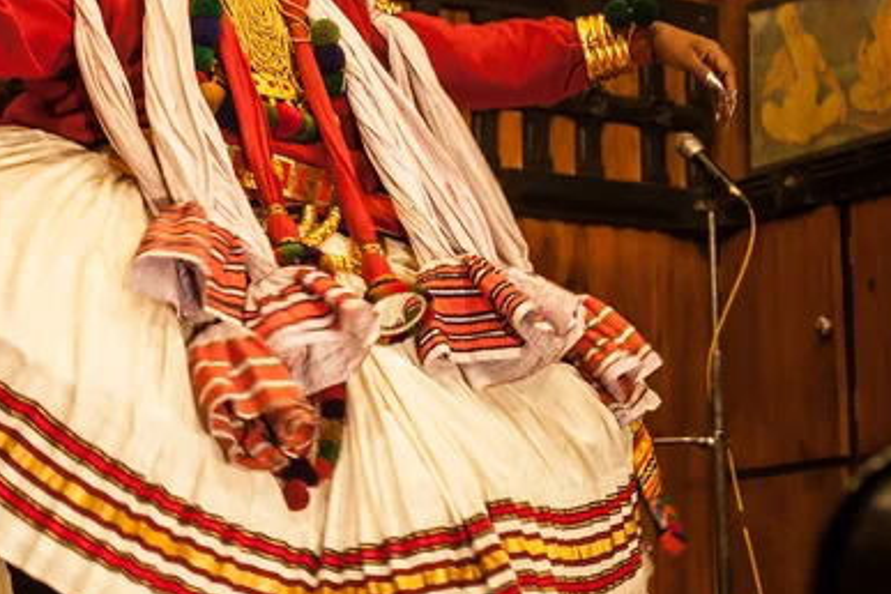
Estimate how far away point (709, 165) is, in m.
4.867
